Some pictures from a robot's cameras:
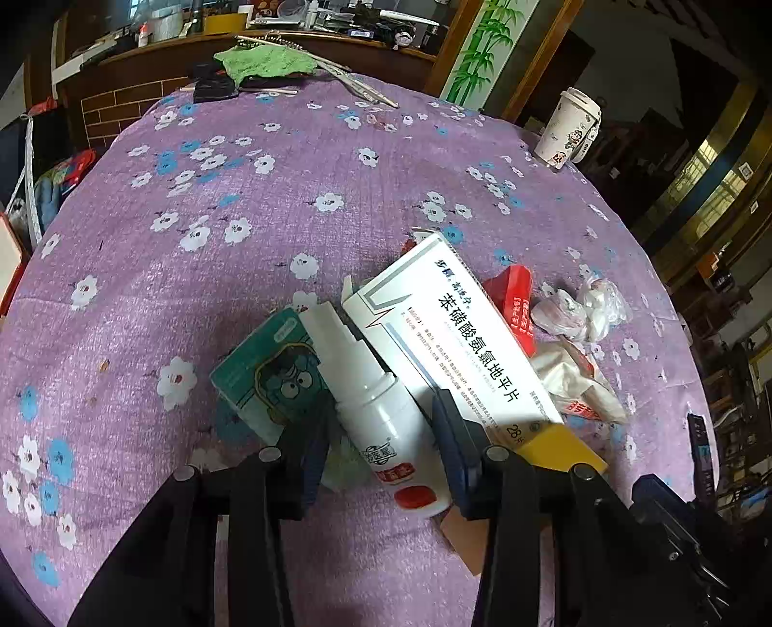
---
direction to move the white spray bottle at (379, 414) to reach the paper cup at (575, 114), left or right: right
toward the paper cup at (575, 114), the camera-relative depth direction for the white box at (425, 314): farther
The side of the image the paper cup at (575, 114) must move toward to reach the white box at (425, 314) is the left.
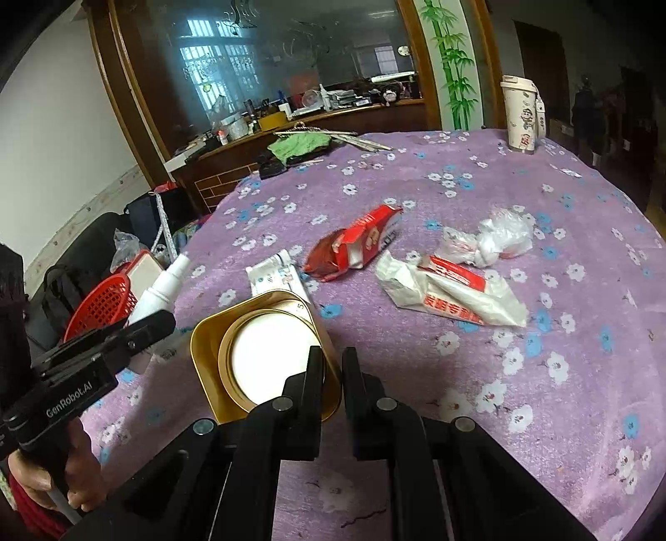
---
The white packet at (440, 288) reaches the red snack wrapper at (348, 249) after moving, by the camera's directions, 7 centimeters to the left, 3 centimeters up and 4 centimeters forward.
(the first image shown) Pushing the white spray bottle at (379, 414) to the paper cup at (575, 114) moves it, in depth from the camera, farther
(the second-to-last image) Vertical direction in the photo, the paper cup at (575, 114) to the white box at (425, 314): down.
